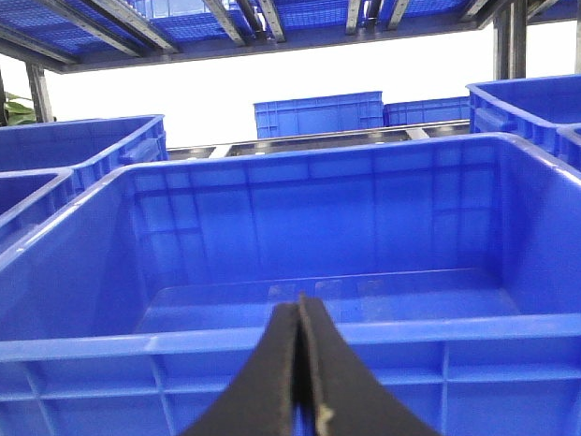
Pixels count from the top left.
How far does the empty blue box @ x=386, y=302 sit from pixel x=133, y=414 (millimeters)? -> 326 mm.
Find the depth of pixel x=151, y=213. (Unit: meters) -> 0.537 m.
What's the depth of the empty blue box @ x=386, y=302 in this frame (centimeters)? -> 50.6 cm.
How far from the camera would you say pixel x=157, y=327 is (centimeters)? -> 50.7 cm.
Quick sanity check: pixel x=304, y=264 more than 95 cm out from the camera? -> No.
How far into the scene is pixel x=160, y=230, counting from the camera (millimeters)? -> 545 mm.
